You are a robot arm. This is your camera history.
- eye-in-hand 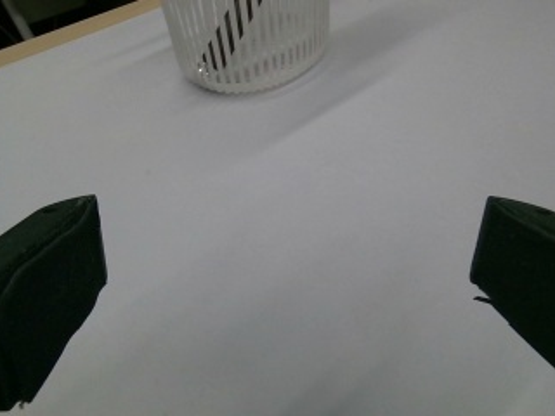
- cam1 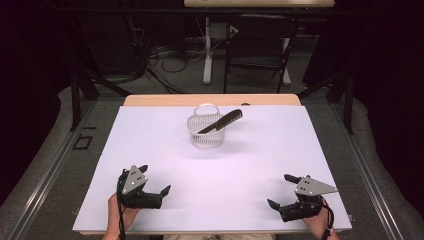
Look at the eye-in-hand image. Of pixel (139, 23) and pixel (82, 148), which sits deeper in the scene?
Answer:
pixel (139, 23)
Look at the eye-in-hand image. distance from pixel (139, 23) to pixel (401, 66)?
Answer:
about 266 mm
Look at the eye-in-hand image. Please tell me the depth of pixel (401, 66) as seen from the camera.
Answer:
about 298 mm
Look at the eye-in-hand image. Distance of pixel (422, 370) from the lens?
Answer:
about 150 mm
